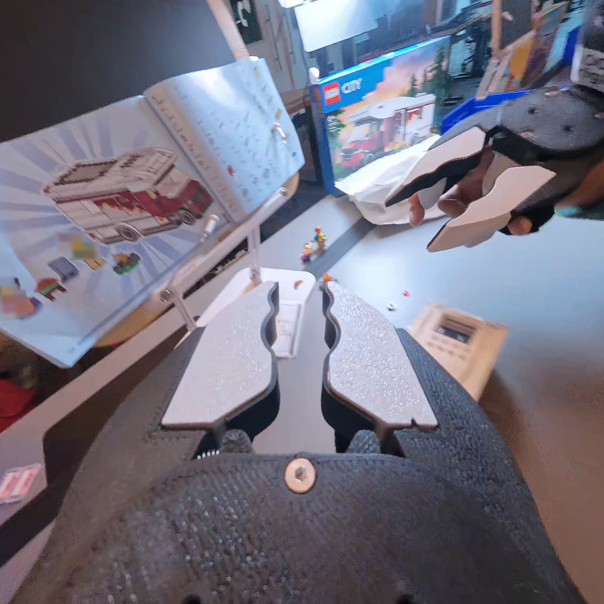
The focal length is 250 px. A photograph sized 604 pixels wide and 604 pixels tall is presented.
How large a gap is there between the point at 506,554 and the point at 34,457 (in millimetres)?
500

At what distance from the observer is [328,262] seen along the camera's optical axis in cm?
46.0

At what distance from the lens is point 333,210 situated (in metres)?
0.587

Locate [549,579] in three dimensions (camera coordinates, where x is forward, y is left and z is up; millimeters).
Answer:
(41, -40, -45)

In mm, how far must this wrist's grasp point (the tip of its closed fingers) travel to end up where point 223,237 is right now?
162

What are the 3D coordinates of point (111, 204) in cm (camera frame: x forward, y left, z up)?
(20.1, 15.1, 7.7)

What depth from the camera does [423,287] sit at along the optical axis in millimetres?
367

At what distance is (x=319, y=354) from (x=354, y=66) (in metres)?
0.556

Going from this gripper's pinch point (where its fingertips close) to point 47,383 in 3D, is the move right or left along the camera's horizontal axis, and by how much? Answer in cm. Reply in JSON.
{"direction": "left", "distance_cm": 152.5}

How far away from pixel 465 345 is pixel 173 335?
0.414 m

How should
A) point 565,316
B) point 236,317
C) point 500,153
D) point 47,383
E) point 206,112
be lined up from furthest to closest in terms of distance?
1. point 47,383
2. point 565,316
3. point 206,112
4. point 500,153
5. point 236,317

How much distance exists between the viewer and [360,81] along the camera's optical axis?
1.606ft

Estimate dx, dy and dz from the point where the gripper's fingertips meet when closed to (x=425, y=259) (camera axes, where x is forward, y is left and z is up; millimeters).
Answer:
(261, -198, 59)

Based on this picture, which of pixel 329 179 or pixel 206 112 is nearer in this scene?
pixel 206 112

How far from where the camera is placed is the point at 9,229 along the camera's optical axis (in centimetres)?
16.1

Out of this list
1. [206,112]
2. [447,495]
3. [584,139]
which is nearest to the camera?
[447,495]

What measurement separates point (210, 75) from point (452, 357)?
0.345m

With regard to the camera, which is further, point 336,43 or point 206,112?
point 336,43

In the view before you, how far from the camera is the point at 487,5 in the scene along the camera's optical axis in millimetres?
2615

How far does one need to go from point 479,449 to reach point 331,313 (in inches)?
2.38

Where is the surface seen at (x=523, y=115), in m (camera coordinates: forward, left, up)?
(0.198, -0.173, 0.145)

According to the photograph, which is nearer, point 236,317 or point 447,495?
point 447,495

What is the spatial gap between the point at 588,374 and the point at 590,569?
15.5 centimetres

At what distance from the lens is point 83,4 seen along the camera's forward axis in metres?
0.188

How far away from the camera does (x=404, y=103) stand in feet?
1.731

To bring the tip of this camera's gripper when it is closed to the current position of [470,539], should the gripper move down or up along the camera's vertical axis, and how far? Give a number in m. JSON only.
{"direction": "down", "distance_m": 0.049}

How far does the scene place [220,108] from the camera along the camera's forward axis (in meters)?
0.257
